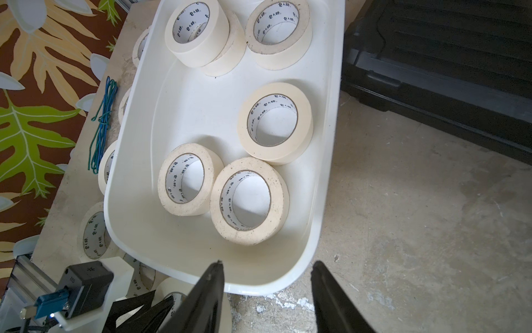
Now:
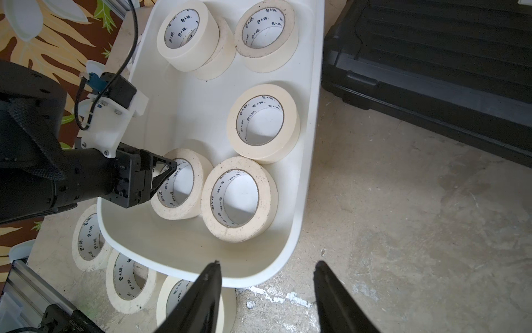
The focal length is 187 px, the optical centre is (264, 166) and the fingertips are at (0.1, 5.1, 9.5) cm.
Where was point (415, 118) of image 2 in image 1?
[436, 121]
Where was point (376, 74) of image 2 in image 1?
[399, 75]
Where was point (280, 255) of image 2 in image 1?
[298, 263]
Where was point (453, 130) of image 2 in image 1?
[477, 135]
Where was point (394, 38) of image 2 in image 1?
[419, 37]
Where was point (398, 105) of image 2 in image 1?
[419, 108]
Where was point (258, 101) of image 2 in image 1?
[269, 99]
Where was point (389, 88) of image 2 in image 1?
[414, 90]
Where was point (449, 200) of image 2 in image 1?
[470, 208]
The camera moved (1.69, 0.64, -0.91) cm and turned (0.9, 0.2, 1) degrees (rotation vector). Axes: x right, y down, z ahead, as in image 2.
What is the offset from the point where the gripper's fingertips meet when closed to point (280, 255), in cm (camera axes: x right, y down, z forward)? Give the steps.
Same point in image 1: (298, 263)
Lens distortion: small
Corrected for the turn = (298, 263) rotated by (-0.9, -0.2, -1) degrees = (299, 266)
Parallax in x = 299 - 280 = 19 px
Pixels from centre = 299 - 264 = 35 px
Depth = (focal length · move right - pixels from centre · move ahead) / parallax = (187 · 1.69 - 35 · (-0.91)) / 19 = (316.03 - (-31.85)) / 19 = 347.88 / 19 = 18.3 cm
Right of the camera ≈ 1.6 cm
Down from the camera ≈ 8.2 cm
Offset = (right, down, depth) - fingertips = (1.6, 8.2, 18.3) - (0.1, 5.1, 9.5) = (1.5, 3.1, 8.8) cm
Is that point where the fingertips would close? no
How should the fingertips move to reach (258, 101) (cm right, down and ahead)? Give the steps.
Same point in image 1: (269, 99)
Lens distortion: small
Corrected for the turn = (269, 99) rotated by (-0.9, -0.2, -1) degrees = (267, 102)
Parallax in x = 267 - 258 = 9 px, too small to triangulate
Depth ≈ 31.3 cm
Right of the camera ≈ -1.0 cm
Down from the camera ≈ -10.1 cm
Offset = (right, down, depth) - fingertips = (-1.0, -10.1, 31.3) - (0.1, 5.1, 9.5) = (-1.1, -15.2, 21.8) cm
Is that point where the fingertips would close? no
